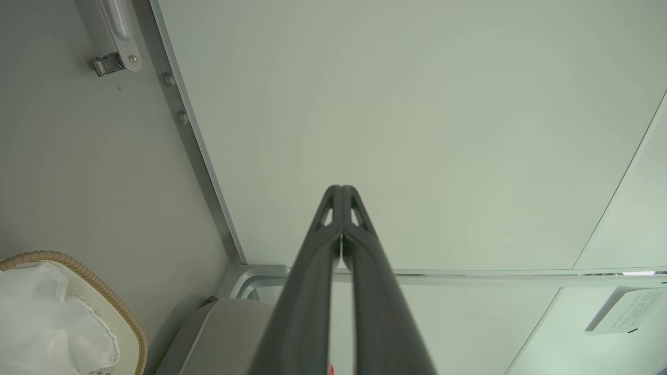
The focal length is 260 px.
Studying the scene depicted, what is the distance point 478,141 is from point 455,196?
0.156 m

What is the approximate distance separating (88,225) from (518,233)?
0.997 meters

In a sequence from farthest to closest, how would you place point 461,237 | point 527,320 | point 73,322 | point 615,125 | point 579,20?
point 527,320, point 461,237, point 615,125, point 579,20, point 73,322

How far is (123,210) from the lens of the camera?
50.1 cm

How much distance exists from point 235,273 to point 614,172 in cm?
115.1

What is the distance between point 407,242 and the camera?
0.777 meters

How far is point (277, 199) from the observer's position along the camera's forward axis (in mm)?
729

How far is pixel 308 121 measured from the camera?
1.950 feet

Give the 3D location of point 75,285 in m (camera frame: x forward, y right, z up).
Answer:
(0.302, -0.321, -0.130)

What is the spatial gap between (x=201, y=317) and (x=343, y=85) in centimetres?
63.5

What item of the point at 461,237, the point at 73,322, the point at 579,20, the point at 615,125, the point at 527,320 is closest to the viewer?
the point at 73,322

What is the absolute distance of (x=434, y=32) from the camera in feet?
1.541

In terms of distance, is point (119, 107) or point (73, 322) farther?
point (119, 107)

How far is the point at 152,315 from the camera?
0.563 m

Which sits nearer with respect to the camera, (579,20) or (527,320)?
(579,20)

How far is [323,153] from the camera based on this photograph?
0.638 m

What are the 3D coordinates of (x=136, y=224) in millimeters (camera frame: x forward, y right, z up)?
(529, -413, -91)

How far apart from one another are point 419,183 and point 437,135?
133 millimetres

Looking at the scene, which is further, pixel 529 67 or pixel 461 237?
pixel 461 237

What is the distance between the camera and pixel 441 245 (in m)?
0.772

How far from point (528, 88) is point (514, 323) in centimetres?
89.8

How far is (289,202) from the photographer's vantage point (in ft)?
2.401

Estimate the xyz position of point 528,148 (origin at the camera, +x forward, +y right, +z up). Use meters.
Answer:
(0.571, 0.441, 0.073)
